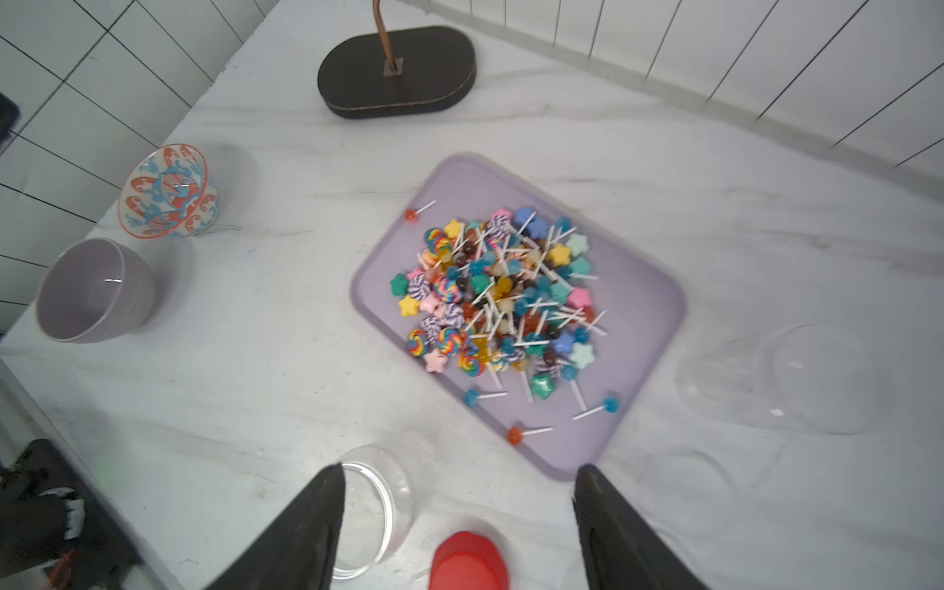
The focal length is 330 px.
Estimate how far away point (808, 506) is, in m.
0.276
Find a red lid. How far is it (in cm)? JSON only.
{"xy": [466, 562], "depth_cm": 27.9}
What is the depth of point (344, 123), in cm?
45.9
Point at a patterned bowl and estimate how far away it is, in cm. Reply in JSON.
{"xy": [169, 191], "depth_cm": 43.3}
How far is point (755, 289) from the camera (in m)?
0.325
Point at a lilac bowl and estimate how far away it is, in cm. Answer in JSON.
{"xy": [94, 291], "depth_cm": 40.8}
